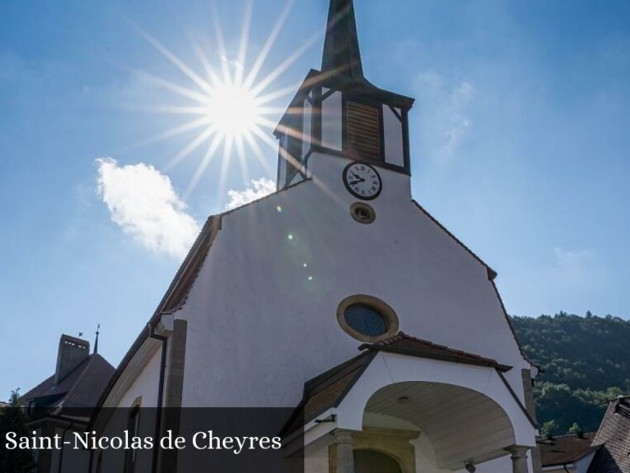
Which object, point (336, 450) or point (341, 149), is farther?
point (341, 149)

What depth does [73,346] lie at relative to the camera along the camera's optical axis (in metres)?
34.3

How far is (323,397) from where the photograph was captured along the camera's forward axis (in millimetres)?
13406

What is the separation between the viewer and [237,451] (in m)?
14.2

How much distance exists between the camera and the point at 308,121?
66.3ft

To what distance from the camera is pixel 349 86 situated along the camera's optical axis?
2044 cm

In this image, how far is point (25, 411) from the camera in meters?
27.4

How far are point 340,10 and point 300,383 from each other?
13.8 meters

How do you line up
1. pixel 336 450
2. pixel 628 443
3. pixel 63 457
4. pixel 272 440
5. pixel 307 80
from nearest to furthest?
pixel 336 450
pixel 272 440
pixel 307 80
pixel 63 457
pixel 628 443

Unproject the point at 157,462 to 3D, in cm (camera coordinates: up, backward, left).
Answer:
(-421, -1361, 292)

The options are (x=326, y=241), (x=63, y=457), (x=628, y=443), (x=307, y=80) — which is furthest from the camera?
(x=628, y=443)

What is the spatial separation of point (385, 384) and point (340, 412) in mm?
1197

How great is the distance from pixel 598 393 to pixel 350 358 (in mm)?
56124

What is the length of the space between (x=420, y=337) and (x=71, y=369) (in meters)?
21.3

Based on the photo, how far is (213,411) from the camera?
14.3m

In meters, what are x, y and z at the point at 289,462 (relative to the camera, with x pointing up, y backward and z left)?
(-4.49, -14.47, 0.50)

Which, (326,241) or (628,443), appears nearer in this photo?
(326,241)

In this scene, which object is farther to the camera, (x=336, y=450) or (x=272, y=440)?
(x=272, y=440)

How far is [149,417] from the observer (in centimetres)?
1535

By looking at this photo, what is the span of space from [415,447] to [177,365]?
5591 mm

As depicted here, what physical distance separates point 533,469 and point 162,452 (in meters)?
8.54

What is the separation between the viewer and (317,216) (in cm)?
1788

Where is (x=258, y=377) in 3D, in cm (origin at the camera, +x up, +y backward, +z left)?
(-292, -1511, 116)
